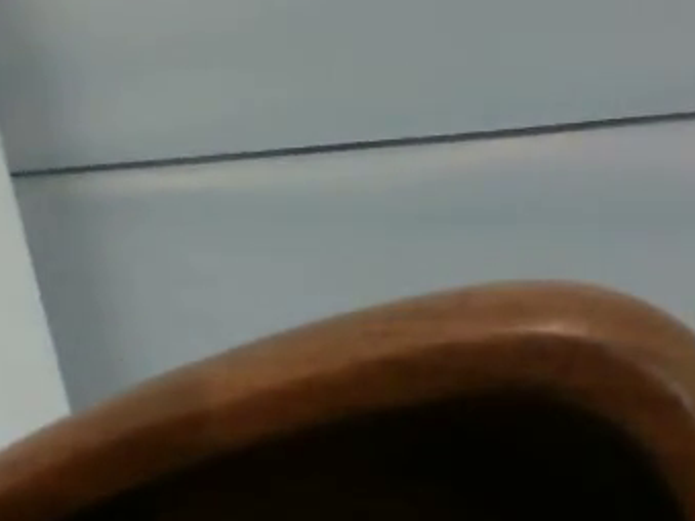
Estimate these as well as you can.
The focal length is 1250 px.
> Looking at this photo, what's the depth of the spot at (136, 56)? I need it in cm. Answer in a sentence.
The range from the camera to the spot at (136, 56) is 53.8 cm.
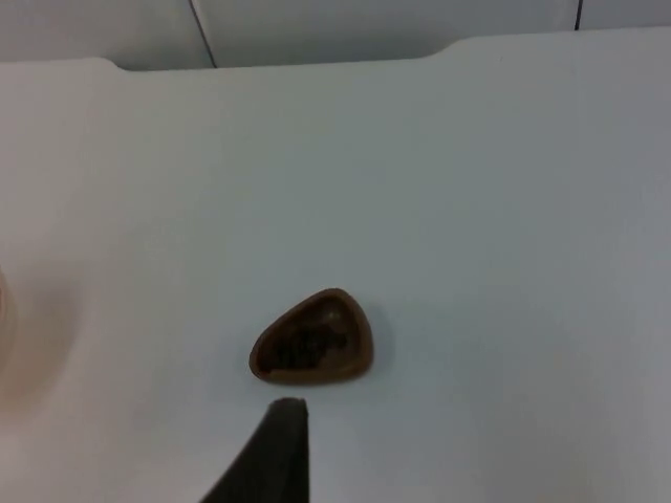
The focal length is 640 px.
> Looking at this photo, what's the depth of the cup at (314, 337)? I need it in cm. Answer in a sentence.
The range from the camera to the cup at (314, 337) is 50.0 cm.
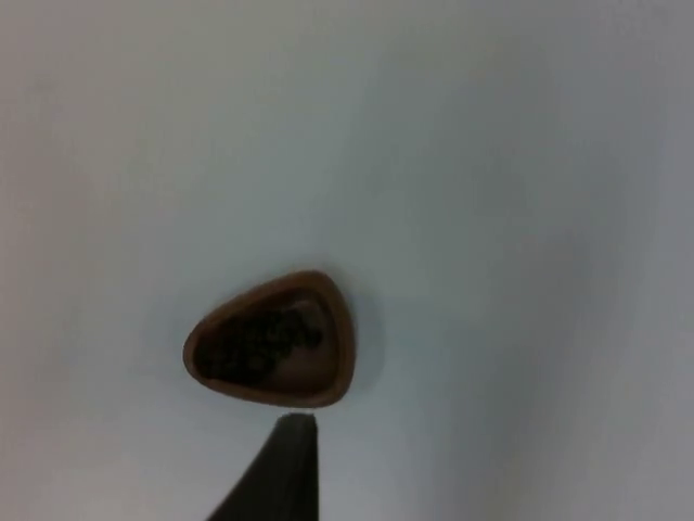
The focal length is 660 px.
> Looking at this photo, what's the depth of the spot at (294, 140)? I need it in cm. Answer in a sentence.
The range from the camera to the spot at (294, 140) is 40.9 cm.
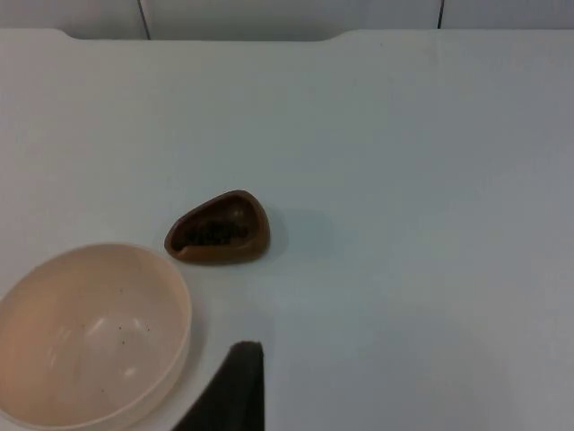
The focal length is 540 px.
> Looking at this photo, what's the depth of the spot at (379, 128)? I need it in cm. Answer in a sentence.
The range from the camera to the spot at (379, 128) is 59.8 cm.
